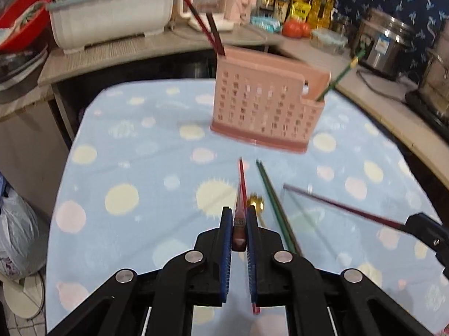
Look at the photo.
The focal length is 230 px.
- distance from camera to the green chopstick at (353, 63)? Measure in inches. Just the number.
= 12.9
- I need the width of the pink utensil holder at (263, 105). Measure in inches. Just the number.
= 7.0
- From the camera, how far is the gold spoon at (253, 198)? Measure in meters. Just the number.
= 0.310
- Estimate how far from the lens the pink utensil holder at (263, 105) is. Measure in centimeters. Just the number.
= 35.6
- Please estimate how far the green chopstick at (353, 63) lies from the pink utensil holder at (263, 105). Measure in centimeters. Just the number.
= 17.4
